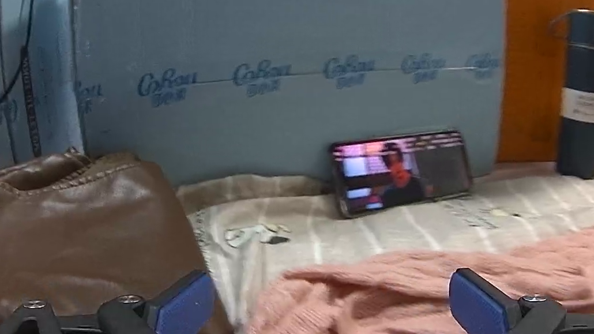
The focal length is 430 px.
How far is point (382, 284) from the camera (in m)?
0.24
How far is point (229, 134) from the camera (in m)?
0.38
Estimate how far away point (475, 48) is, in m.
0.47
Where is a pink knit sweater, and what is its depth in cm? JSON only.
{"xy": [371, 324], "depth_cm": 22.7}
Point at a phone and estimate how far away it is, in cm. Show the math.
Location: (394, 171)
Edges: (394, 136), (407, 203)
Apparent size = √((407 − 394)² + (203 − 136)²) = 68 px
Physical size ≈ 7.1 cm
Distance from the camera = focal length × physical size / apparent size = 430 × 7.1 / 68 = 44.9 cm
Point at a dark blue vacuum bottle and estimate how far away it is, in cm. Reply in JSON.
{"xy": [586, 95], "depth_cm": 47.9}
